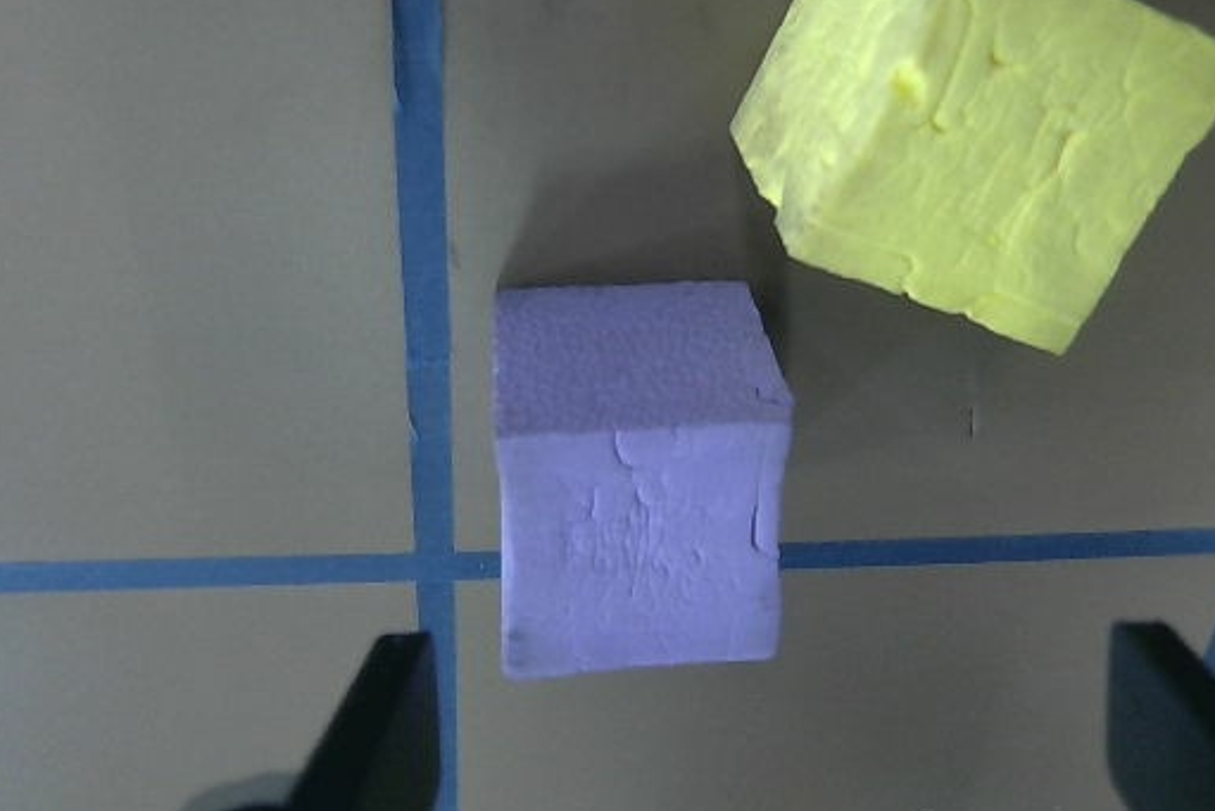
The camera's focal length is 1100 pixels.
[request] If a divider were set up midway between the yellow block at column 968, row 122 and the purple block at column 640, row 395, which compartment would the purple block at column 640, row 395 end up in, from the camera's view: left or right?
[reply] Left.
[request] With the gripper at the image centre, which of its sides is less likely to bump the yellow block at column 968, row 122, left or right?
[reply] Left.
